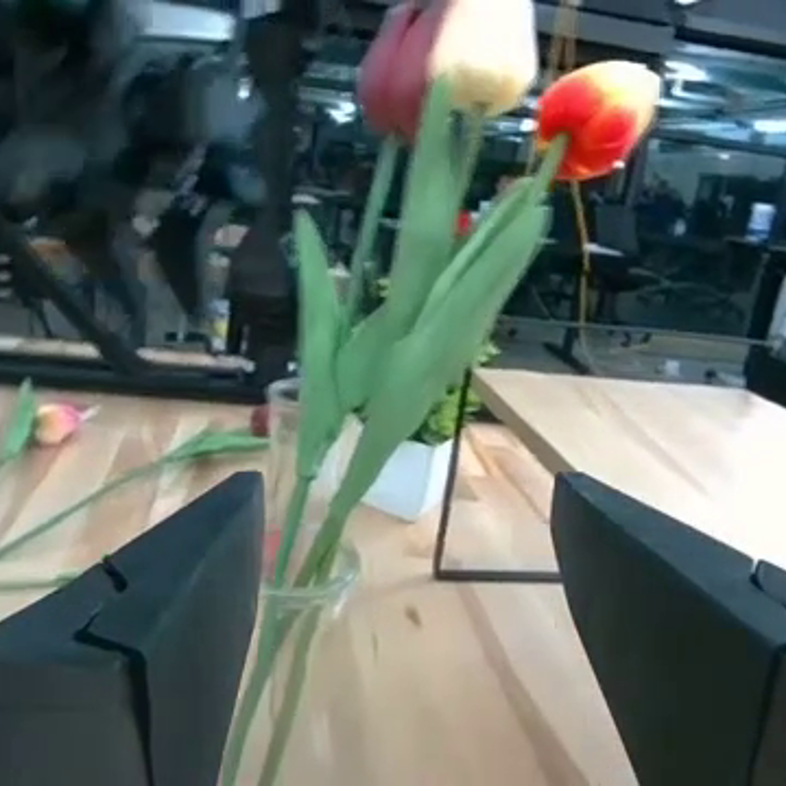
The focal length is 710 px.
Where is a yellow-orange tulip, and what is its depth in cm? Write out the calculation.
Pixel: (603, 99)
Edges: (538, 121), (651, 121)
Span in pixels = 651 - 538 = 113 px
Physical span ≈ 3.4 cm
Depth = focal length · physical span / span in pixels = 710 · 3.4 / 113 = 21.4 cm
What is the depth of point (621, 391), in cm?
42.4
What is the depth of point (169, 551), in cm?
7.7
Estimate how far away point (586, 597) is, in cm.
9.5
